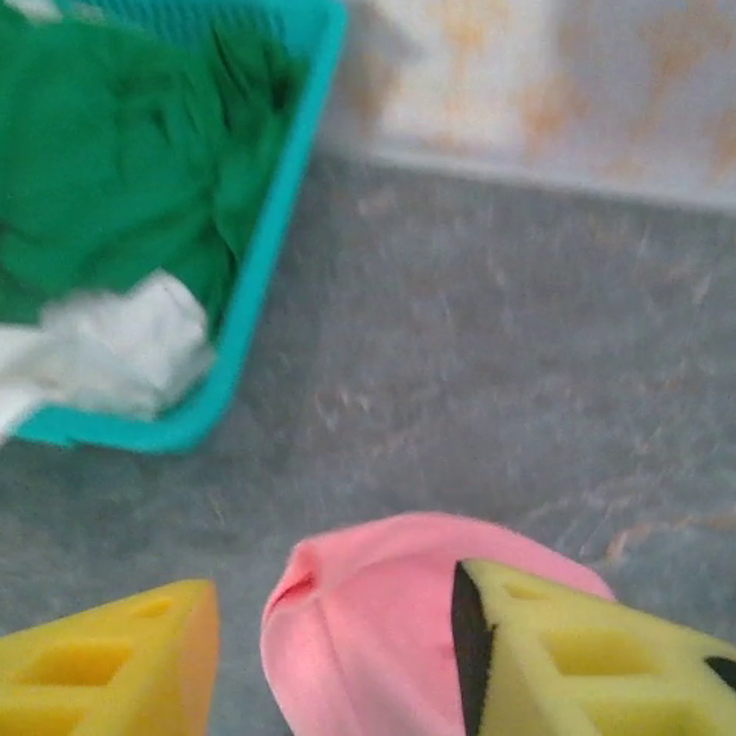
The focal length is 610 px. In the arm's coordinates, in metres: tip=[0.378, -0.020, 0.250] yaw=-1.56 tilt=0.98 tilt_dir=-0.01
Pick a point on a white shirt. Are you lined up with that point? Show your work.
White shirt: pixel (11, 368)
Going straight down, the gripper lands at: (327, 679)
Error right in the image ≈ -0.144 m
Error up in the image ≈ 0.122 m
Image right, in the arm's axes = (cos(yaw), sin(yaw)) = (cos(-1.56), sin(-1.56)) = (0.011, -1.000)
Image up, in the arm's axes = (-sin(yaw), cos(yaw)) = (1.000, 0.011)
Move = error right × image right + error up × image up = -0.144 × (0.011, -1.000) + 0.122 × (1.000, 0.011) = (0.120, 0.145) m
Goal = tip + move = (0.378, -0.020) + (0.120, 0.145) = (0.498, 0.125) m
Distance to move = √(0.120² + 0.145²) = 0.188 m
Lined up (within 0.02 m)? 0.188 ≥ 0.02, so no
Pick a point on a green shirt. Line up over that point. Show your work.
Green shirt: pixel (72, 154)
Going straight down, the gripper lands at: (327, 679)
Error right in the image ≈ -0.166 m
Error up in the image ≈ 0.304 m
Image right, in the arm's axes = (cos(yaw), sin(yaw)) = (cos(-1.56), sin(-1.56)) = (0.011, -1.000)
Image up, in the arm's axes = (-sin(yaw), cos(yaw)) = (1.000, 0.011)
Move = error right × image right + error up × image up = -0.166 × (0.011, -1.000) + 0.304 × (1.000, 0.011) = (0.302, 0.169) m
Goal = tip + move = (0.378, -0.020) + (0.302, 0.169) = (0.680, 0.149) m
Distance to move = √(0.302² + 0.169²) = 0.346 m
Lined up before the move (within 0.02 m)? 0.346 ≥ 0.02, so no
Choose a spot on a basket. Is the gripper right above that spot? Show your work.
Basket: pixel (287, 184)
Going straight down, the gripper lands at: (327, 679)
Error right in the image ≈ -0.020 m
Error up in the image ≈ 0.235 m
Image right, in the arm's axes = (cos(yaw), sin(yaw)) = (cos(-1.56), sin(-1.56)) = (0.011, -1.000)
Image up, in the arm's axes = (-sin(yaw), cos(yaw)) = (1.000, 0.011)
Move = error right × image right + error up × image up = -0.020 × (0.011, -1.000) + 0.235 × (1.000, 0.011) = (0.235, 0.023) m
Goal = tip + move = (0.378, -0.020) + (0.235, 0.023) = (0.613, 0.003) m
Distance to move = √(0.235² + 0.023²) = 0.236 m
Lined up (within 0.02 m)? 0.236 ≥ 0.02, so no
